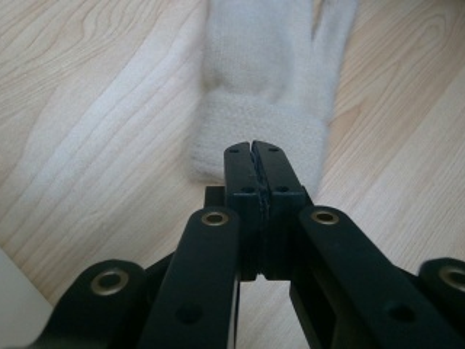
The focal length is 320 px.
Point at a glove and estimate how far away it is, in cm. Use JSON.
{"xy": [273, 47], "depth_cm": 19.8}
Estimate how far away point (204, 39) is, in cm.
20.5
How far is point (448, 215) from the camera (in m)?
0.20
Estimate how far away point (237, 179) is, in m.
0.09
